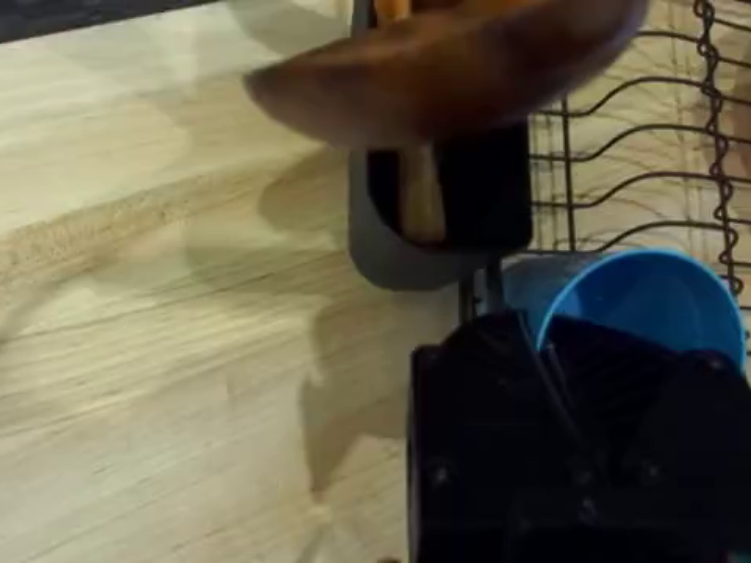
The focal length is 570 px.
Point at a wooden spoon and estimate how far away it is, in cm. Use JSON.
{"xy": [449, 71], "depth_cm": 6.3}
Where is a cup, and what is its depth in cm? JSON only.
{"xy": [637, 305], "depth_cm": 22.9}
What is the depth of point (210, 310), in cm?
27.6
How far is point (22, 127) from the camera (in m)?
0.27
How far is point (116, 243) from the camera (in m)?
0.27
